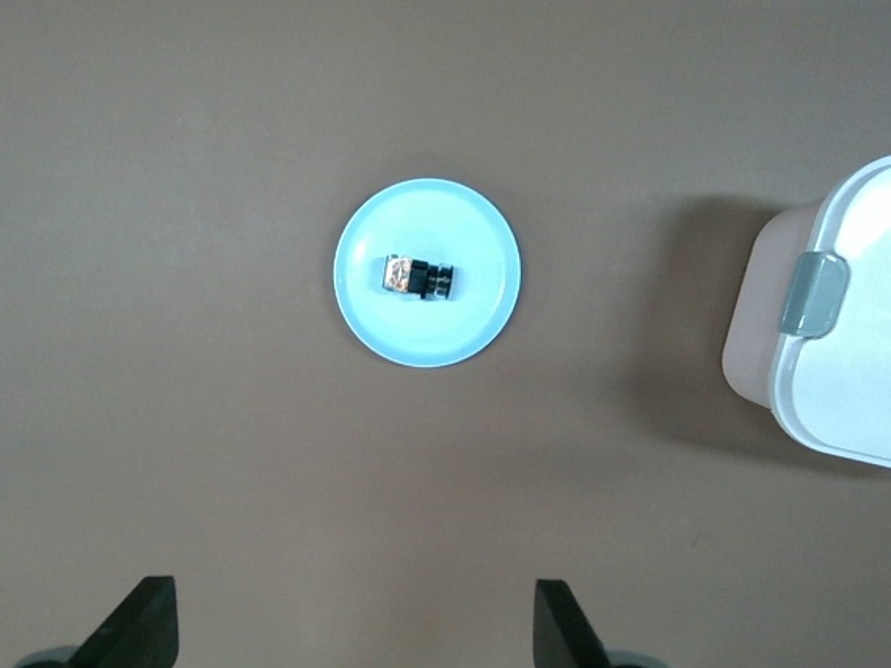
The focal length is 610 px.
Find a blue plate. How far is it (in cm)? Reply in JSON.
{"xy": [432, 220], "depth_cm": 60.8}
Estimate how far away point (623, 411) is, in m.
0.64
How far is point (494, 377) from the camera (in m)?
0.64
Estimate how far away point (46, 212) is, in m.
0.62
